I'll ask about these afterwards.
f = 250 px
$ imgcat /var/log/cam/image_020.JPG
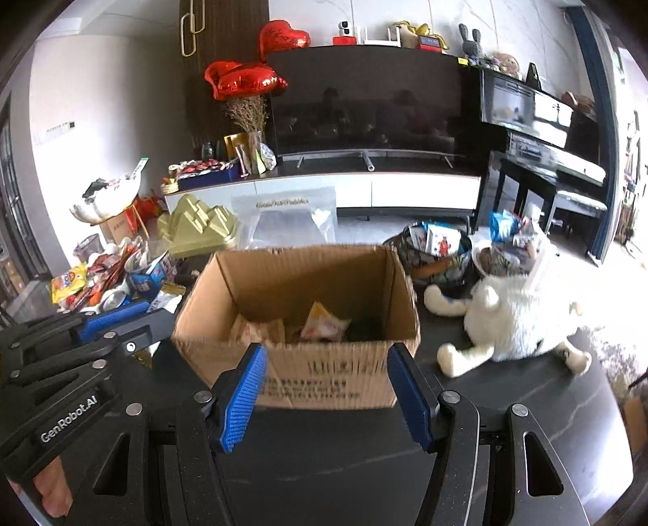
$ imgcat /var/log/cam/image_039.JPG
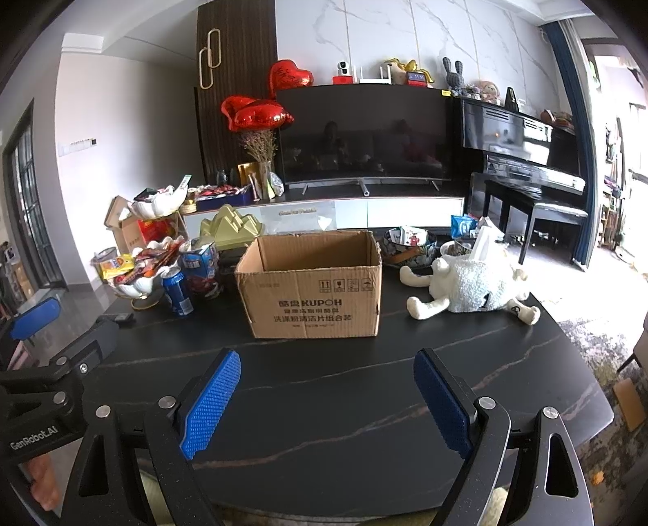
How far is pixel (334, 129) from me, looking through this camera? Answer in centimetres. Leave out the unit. 158
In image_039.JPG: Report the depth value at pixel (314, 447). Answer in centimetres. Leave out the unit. 26
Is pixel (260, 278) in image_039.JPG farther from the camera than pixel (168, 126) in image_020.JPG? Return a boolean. false
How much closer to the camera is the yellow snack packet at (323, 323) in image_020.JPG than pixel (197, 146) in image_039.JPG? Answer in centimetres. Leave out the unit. 296
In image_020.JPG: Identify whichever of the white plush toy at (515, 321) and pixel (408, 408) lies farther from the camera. white plush toy at (515, 321)
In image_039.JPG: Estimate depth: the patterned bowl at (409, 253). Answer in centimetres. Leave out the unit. 61
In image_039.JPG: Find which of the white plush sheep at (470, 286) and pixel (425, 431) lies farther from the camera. white plush sheep at (470, 286)
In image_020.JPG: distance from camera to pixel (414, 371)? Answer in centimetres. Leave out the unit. 9
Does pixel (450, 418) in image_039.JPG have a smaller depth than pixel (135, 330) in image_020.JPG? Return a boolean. true
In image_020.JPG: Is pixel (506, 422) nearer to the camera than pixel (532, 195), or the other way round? pixel (506, 422)
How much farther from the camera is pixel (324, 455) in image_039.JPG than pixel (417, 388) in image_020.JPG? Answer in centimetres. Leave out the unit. 17
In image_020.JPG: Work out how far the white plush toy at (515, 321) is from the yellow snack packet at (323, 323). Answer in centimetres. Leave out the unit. 27
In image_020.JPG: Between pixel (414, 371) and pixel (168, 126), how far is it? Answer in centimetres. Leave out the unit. 328
